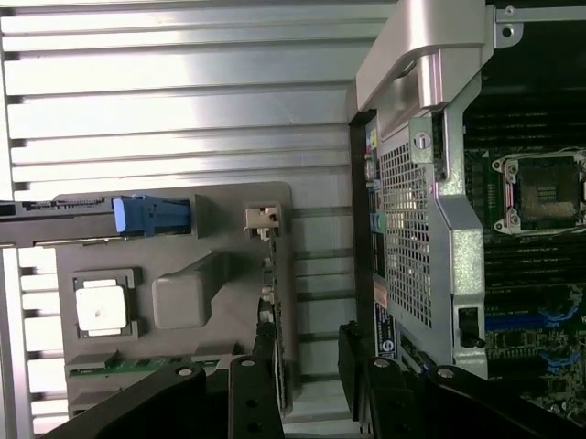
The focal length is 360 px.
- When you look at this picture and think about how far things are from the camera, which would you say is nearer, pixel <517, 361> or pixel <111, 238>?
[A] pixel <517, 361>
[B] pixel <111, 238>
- [B] pixel <111, 238>
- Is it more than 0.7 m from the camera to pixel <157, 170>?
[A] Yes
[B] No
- [B] No
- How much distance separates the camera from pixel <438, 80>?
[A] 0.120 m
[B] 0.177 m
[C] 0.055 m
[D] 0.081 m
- [B] 0.177 m
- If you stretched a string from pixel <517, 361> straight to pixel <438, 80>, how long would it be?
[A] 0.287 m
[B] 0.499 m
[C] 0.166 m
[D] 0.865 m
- [A] 0.287 m
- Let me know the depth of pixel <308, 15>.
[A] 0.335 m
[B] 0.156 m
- [A] 0.335 m
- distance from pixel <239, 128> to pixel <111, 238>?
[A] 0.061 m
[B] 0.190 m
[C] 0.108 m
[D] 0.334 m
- [B] 0.190 m
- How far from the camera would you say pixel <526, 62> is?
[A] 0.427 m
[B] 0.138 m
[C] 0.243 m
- [C] 0.243 m
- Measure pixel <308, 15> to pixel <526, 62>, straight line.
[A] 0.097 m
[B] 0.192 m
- [B] 0.192 m
